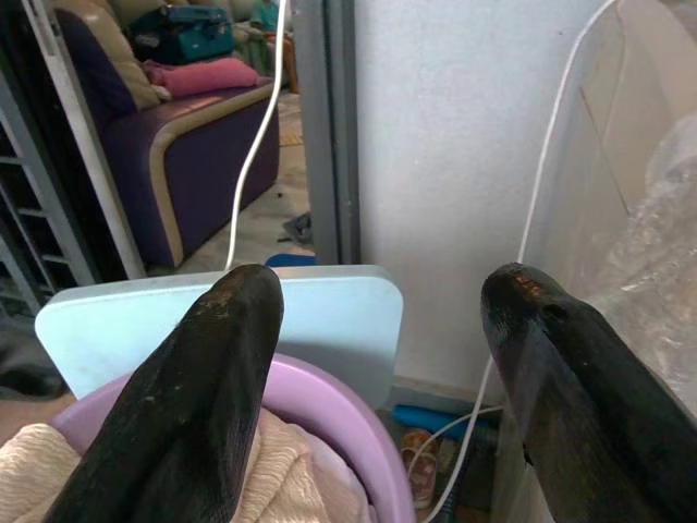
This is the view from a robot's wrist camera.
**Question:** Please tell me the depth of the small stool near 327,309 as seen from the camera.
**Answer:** 44.2 cm

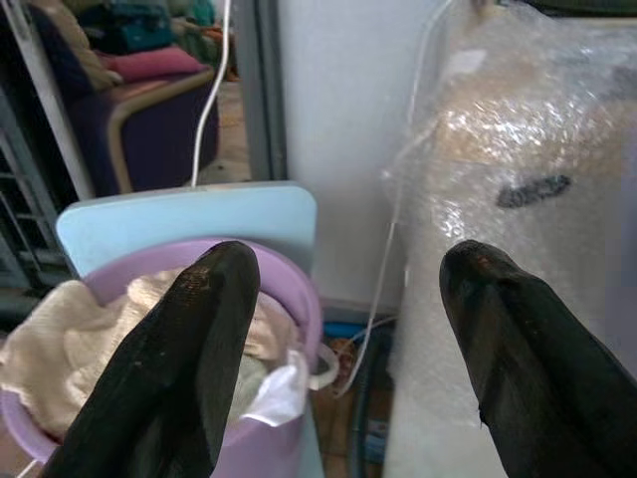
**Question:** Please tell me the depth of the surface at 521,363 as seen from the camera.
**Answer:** 6.7 cm

